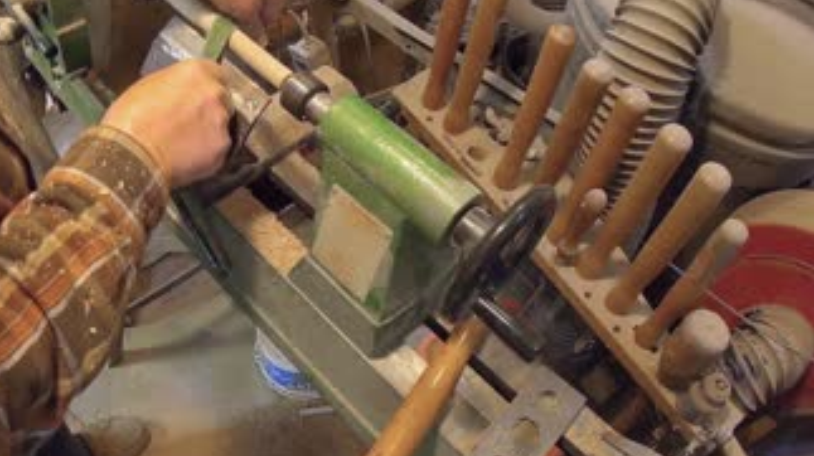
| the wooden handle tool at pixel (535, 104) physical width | 29 mm |
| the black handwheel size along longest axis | 156 mm |
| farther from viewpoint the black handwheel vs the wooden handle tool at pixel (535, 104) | the wooden handle tool |
